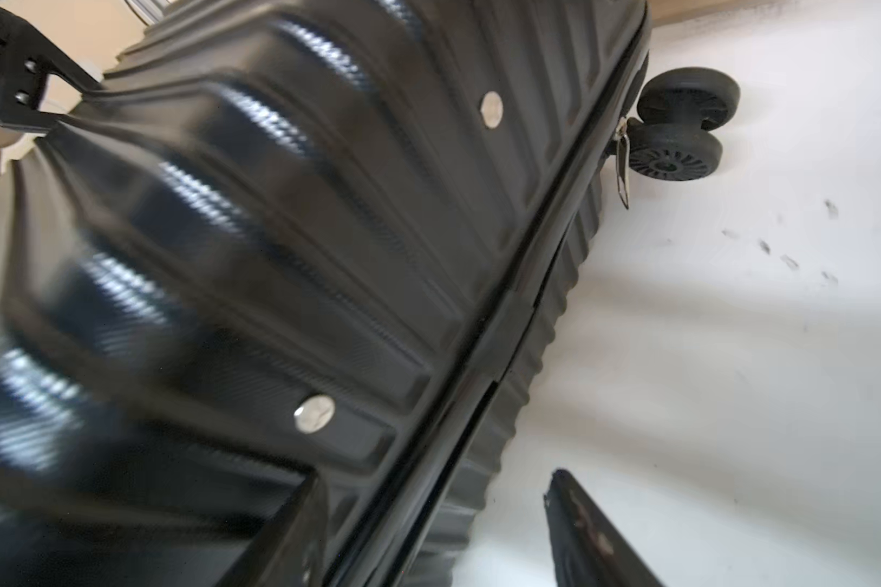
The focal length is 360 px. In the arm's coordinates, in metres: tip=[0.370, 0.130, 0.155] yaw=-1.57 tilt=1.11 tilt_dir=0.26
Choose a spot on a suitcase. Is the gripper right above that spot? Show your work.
Suitcase: at (305, 217)
Going straight down, the gripper lands at: (547, 525)
Error right in the picture ≈ -0.004 m
Error up in the picture ≈ 0.049 m
Picture right, in the arm's axes = (cos(yaw), sin(yaw)) = (cos(-1.57), sin(-1.57)) = (0.001, -1.000)
Picture up, in the arm's axes = (-sin(yaw), cos(yaw)) = (1.000, 0.001)
Move = error right × picture right + error up × picture up = -0.004 × (0.001, -1.000) + 0.049 × (1.000, 0.001) = (0.049, 0.004) m
Target = tip + move = (0.370, 0.130) + (0.049, 0.004) = (0.419, 0.134) m
Distance to move = √(0.049² + 0.004²) = 0.049 m
Lined up (within 0.02 m)? 0.049 ≥ 0.02, so no
